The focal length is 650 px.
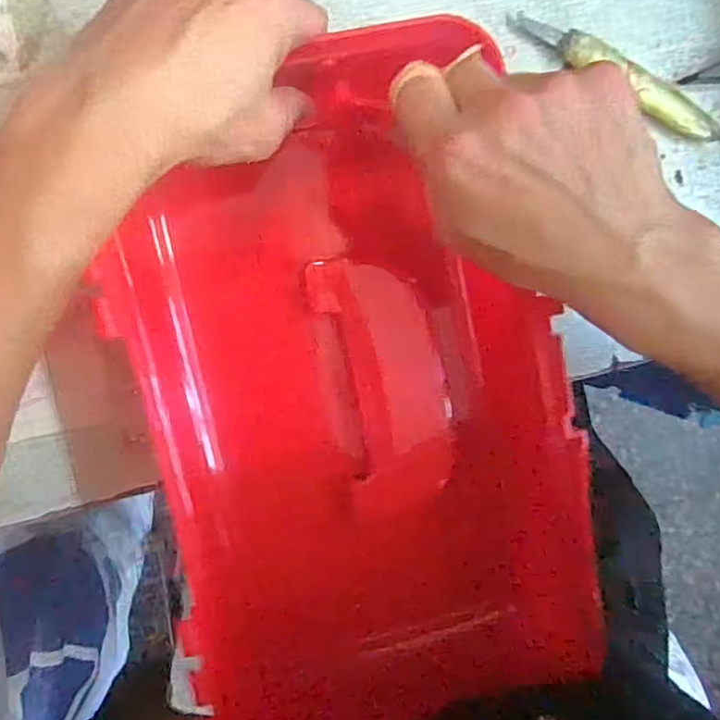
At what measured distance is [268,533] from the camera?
14.67 inches

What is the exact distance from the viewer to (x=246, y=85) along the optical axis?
0.817ft

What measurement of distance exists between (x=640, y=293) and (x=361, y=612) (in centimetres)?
23.6

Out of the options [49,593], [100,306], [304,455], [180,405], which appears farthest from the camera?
[49,593]

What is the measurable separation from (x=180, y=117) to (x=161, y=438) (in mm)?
144

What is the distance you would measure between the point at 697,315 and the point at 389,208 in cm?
17.4

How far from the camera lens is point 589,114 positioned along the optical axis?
24.6 cm

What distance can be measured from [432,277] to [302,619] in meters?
0.21

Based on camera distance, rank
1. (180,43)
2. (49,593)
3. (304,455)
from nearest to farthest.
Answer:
(180,43), (304,455), (49,593)

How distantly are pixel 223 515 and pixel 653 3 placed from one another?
0.39 metres

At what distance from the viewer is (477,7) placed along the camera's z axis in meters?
0.37

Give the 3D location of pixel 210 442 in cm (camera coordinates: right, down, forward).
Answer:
(-8.5, 4.6, 35.9)

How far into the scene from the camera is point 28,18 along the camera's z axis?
0.32m

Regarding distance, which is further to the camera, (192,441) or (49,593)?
(49,593)

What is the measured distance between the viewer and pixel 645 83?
384 mm

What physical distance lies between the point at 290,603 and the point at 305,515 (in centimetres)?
4.9

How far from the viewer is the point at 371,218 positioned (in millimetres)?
373

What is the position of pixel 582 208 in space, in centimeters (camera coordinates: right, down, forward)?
(8.1, -5.6, 24.5)

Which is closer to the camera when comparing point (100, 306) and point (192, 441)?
point (100, 306)

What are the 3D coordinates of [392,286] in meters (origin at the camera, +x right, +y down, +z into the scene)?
(0.018, -0.043, 0.380)

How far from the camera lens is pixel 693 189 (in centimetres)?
41.7

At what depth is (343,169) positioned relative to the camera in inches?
14.30

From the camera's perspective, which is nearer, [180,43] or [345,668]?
[180,43]
